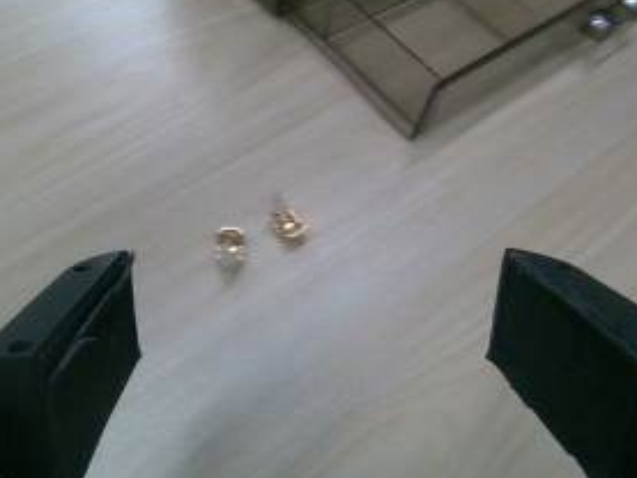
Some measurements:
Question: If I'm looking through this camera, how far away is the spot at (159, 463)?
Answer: Looks like 0.137 m.

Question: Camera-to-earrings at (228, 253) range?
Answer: 0.170 m, roughly.

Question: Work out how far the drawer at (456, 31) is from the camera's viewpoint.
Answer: Estimated at 0.245 m.

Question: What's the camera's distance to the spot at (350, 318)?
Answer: 0.166 m, roughly.

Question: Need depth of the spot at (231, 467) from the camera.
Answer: Looks like 0.139 m.

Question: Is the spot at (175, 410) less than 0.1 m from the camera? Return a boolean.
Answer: False

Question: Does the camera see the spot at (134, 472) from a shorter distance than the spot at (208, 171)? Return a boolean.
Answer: True

